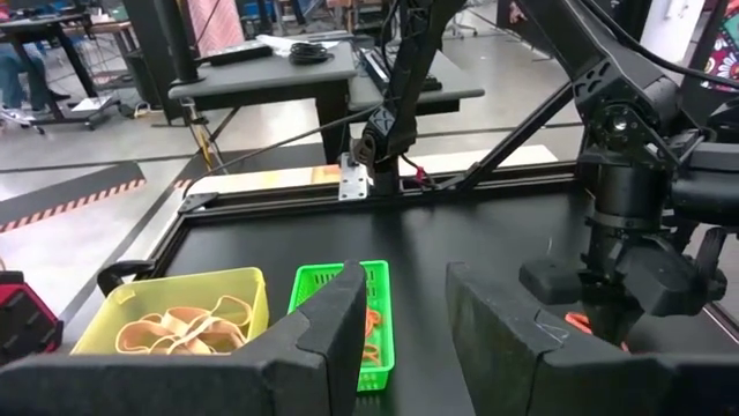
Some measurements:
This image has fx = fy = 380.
Is the separation between the green basket near <314, 275> and the tool tip below 80 cm? Format: JSON
Answer: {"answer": true}
